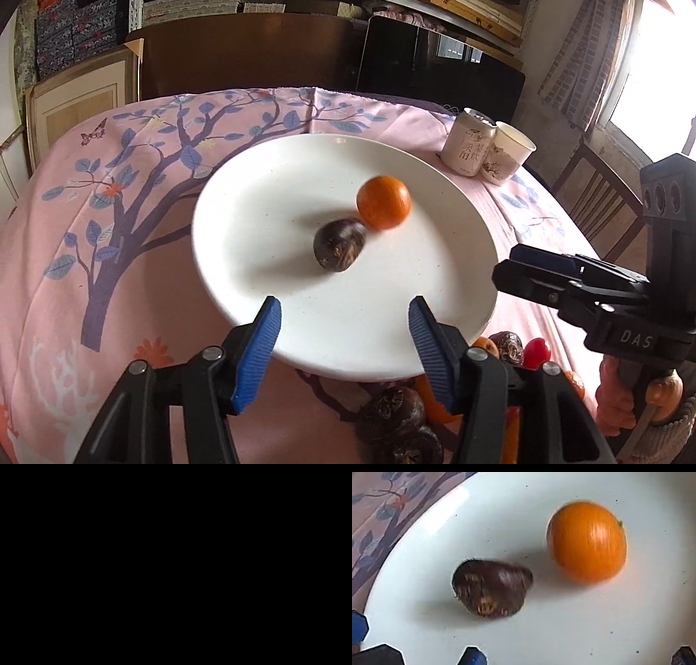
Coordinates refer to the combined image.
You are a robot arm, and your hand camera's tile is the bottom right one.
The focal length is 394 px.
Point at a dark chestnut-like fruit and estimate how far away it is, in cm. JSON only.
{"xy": [493, 594], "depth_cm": 22.7}
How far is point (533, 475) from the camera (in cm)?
31.4
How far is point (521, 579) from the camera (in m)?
0.238
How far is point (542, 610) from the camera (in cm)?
23.2
